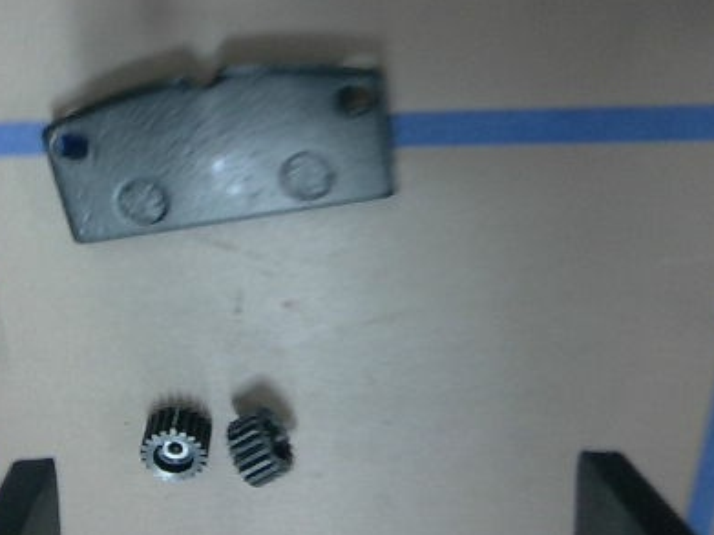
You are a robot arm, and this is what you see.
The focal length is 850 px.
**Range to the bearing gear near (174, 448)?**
About 0.27 m.

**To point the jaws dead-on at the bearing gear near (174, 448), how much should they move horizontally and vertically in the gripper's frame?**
0.04 m to the left / 0.04 m down.

